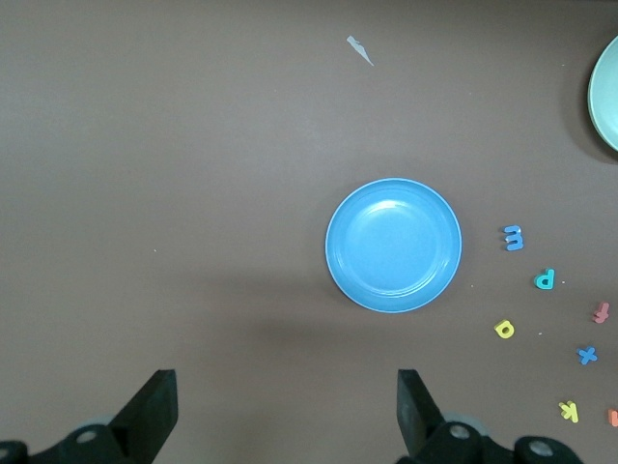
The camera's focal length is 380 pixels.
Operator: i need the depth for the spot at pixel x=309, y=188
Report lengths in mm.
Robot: Approximately 561mm.
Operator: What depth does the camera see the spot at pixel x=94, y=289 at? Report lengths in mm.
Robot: Its depth is about 582mm.
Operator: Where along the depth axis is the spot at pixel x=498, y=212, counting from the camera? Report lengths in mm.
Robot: I'd estimate 559mm.
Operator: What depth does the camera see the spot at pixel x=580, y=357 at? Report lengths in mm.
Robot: 577mm from the camera.
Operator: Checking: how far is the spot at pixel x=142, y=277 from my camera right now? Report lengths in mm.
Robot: It's 579mm away.
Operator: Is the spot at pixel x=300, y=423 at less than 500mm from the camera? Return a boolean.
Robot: False
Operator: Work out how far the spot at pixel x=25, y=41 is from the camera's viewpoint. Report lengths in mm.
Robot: The depth is 547mm.
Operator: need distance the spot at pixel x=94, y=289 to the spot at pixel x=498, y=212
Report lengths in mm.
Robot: About 633mm, straight-line.
